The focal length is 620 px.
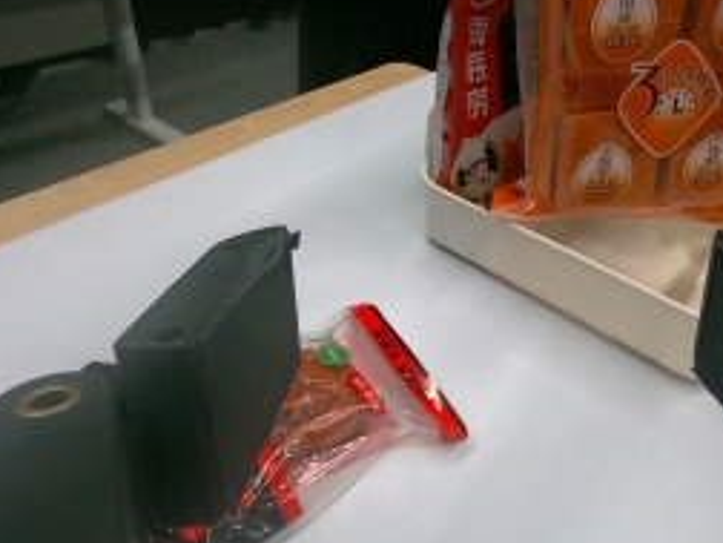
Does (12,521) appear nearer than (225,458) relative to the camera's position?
Yes

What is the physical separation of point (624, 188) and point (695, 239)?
4.24 inches

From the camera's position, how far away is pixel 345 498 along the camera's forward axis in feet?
0.91

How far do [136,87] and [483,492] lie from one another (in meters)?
1.82

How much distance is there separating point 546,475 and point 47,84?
231.2 cm

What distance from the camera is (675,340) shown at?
31.3cm

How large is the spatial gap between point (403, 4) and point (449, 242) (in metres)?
1.20

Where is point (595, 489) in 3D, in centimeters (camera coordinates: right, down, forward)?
(11.0, 10.3, 27.7)

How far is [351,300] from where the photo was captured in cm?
38.1

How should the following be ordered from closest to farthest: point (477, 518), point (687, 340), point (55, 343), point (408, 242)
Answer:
point (477, 518) → point (687, 340) → point (55, 343) → point (408, 242)

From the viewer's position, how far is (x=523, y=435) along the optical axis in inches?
11.89

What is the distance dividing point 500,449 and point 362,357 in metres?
0.08

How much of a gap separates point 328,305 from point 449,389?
9.3 cm

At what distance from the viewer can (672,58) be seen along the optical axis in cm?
31.2

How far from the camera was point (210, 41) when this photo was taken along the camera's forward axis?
2533 millimetres

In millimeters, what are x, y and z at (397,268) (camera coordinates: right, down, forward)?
(25, -2, 408)

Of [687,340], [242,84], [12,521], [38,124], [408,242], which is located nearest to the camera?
[12,521]

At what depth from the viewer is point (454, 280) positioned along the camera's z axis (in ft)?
1.31

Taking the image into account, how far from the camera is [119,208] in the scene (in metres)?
0.45

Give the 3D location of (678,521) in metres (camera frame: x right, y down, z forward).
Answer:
(0.145, 0.115, 0.262)

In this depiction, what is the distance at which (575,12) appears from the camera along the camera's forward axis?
0.985 feet

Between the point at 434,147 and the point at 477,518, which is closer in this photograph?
the point at 477,518

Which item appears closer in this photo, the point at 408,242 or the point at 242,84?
the point at 408,242
